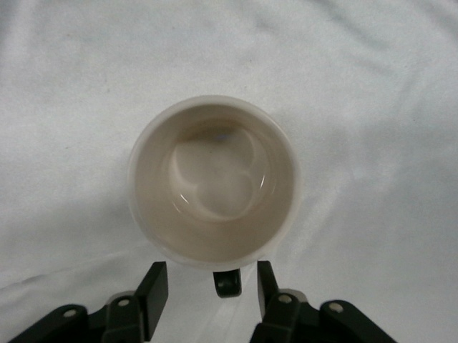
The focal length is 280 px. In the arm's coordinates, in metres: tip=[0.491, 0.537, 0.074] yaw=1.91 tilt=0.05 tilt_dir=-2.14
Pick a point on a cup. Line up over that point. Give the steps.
Cup: at (215, 187)
Where the gripper would land: (219, 236)
Gap right in the image ≈ -0.002 m
Gap up in the image ≈ 0.043 m
Image right, in the arm's axes = (cos(yaw), sin(yaw)) = (cos(1.91), sin(1.91)) = (-0.333, 0.943)
Image up, in the arm's axes = (-sin(yaw), cos(yaw)) = (-0.943, -0.333)
Move = gap right × image right + gap up × image up = -0.002 × (-0.333, 0.943) + 0.043 × (-0.943, -0.333) = (-0.040, -0.016) m
Target = tip + move = (0.491, 0.537) + (-0.040, -0.016) = (0.451, 0.521) m
Distance to move = √((-0.040)² + (-0.016)²) = 0.043 m
Lined up already (within 0.02 m)? 0.043 ≥ 0.02, so no
